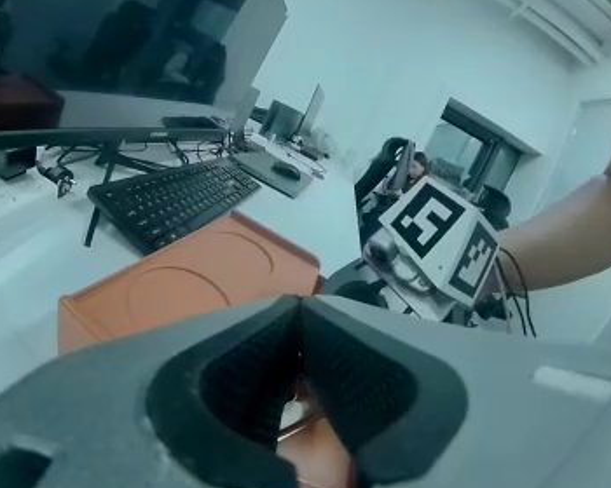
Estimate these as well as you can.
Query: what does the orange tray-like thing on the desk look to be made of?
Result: plastic
Query: What's the depth to the black keyboard at (166, 201)?
Result: 382 millimetres.
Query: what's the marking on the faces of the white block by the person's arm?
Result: black and white square fiducial markers
Query: What depth does the camera see the spot at (260, 28) at?
Result: 445 millimetres.
Query: How far would I have to move to get from the spot at (260, 28) to the spot at (458, 42) in a straight line?
Result: 2511 millimetres.
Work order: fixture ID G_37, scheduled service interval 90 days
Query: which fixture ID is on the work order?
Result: The fixture ID is G_37.
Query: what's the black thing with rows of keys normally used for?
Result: typing on a computer
